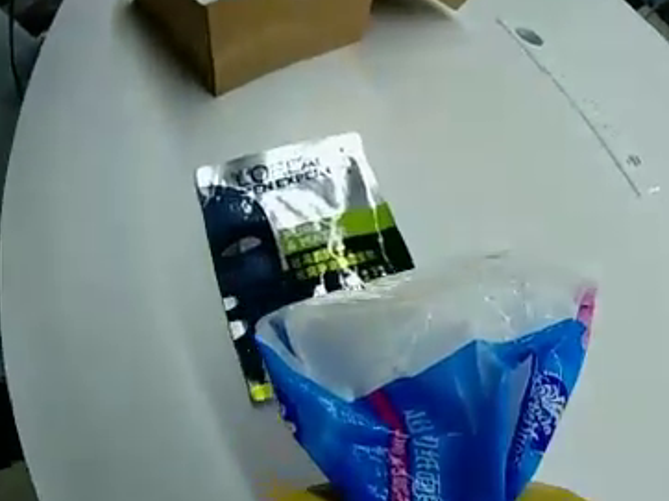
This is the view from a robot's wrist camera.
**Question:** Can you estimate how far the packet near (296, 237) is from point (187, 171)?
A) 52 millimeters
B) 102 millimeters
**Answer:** B)

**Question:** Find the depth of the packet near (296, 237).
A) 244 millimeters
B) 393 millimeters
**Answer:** A)

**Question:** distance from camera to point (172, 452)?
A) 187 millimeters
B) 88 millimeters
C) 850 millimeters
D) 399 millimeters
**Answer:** A)

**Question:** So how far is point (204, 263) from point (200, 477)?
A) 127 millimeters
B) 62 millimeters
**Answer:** A)

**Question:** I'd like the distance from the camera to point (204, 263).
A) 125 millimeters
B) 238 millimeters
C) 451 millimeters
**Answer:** B)

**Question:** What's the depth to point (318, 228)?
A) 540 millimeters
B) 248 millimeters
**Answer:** B)

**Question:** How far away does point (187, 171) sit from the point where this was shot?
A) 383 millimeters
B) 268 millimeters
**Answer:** B)

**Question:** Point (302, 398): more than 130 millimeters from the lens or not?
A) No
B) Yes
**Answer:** A)

